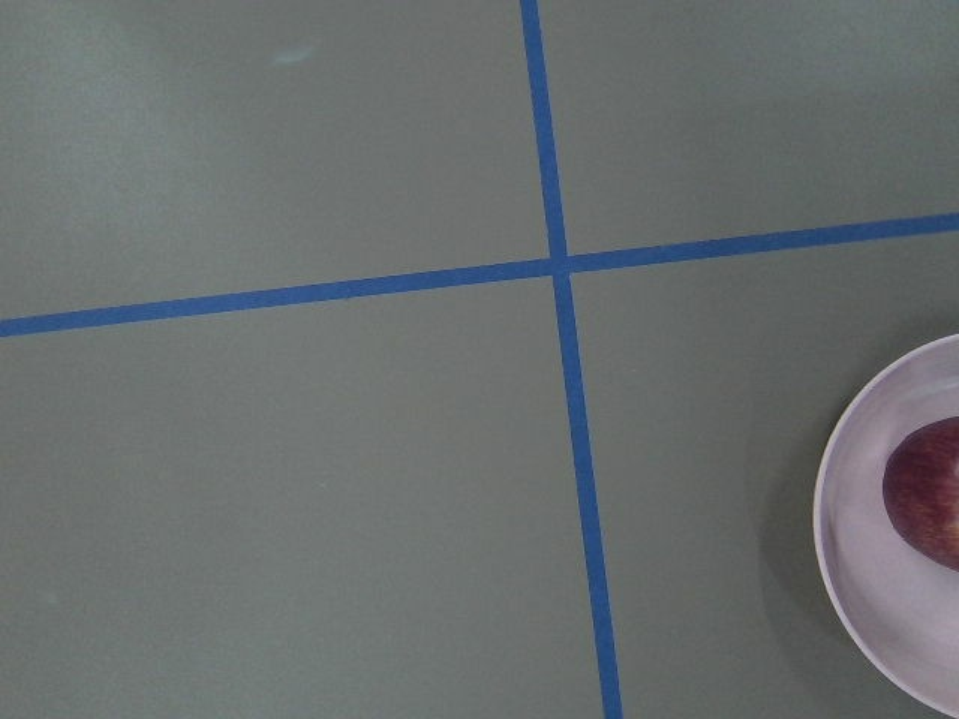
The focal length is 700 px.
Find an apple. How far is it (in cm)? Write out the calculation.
Position in the image: (928, 489)
Endpoints: (920, 429), (920, 551)
Size in pixels = 551 - 429 = 122 px
True size ~ 6.0 cm
Distance from the camera = focal length * true size / size in pixels = 700 * 6.0 / 122 = 34.4 cm
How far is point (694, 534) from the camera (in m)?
0.377
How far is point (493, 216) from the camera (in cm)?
39.4
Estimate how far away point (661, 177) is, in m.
0.392
